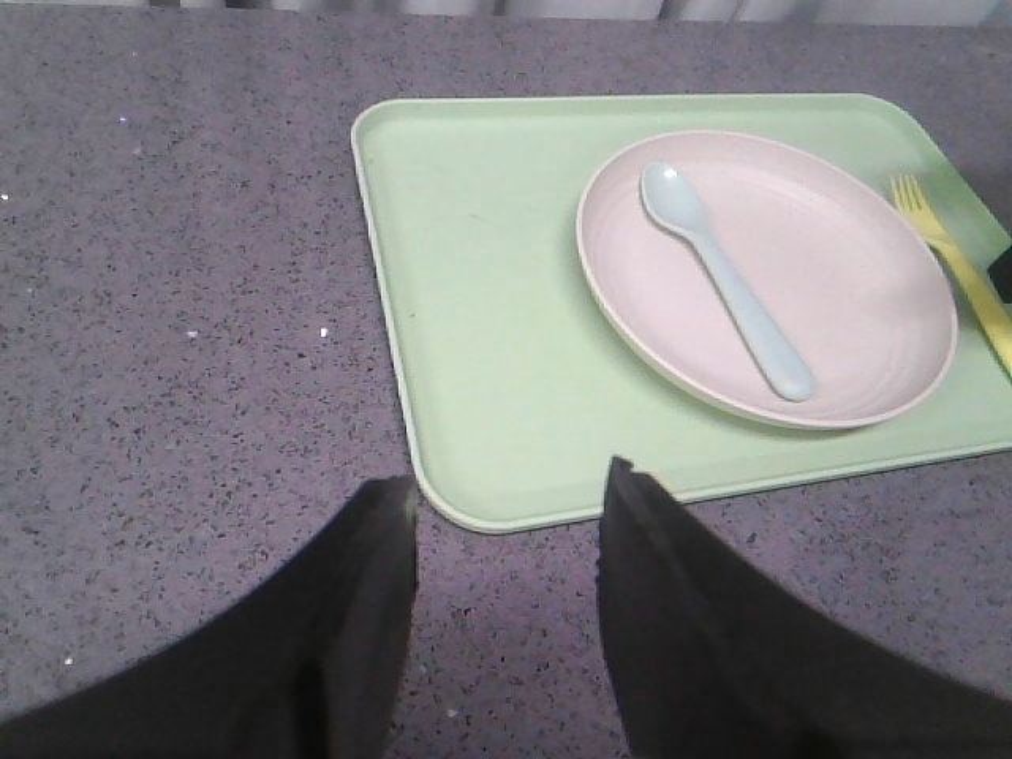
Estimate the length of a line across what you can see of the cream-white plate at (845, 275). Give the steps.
True size ≈ 19.6 cm
Edges: (585, 190), (947, 371)
Apparent size = √((947 - 585)² + (371 - 190)²) = 405 px
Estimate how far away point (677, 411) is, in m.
0.366
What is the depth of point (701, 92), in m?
0.532
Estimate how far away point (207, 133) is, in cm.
42.9
